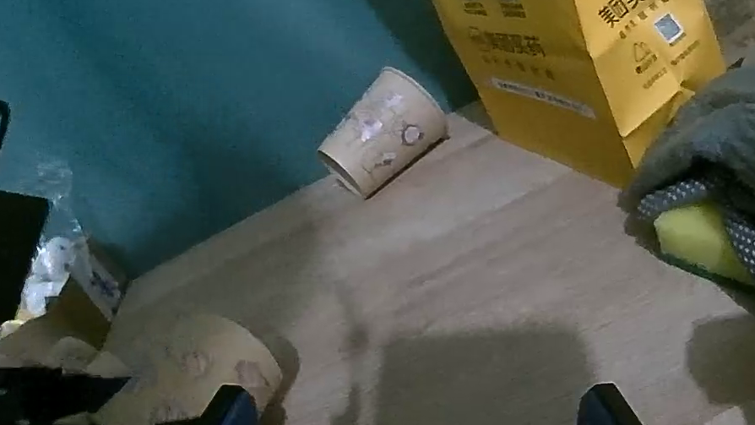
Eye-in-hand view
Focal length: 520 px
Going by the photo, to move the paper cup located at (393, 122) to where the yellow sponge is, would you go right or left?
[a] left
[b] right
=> [b] right
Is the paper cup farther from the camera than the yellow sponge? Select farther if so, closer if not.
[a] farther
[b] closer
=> [a] farther
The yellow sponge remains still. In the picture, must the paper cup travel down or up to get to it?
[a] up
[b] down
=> [b] down
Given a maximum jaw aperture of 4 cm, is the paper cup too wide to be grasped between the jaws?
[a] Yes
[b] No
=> [a] Yes
